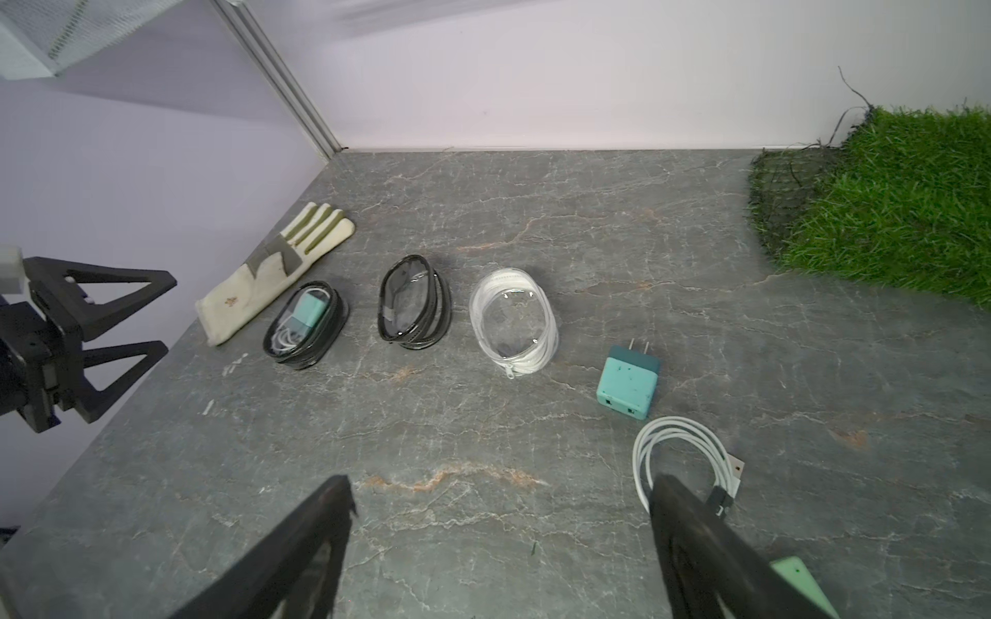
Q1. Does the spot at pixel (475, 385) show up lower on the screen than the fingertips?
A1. no

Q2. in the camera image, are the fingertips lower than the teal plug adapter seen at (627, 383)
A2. yes

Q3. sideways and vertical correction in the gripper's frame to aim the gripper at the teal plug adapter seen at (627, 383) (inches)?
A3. right by 4.1 in; down by 3.7 in

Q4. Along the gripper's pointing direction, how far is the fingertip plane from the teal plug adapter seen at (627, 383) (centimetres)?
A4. 16.4 cm

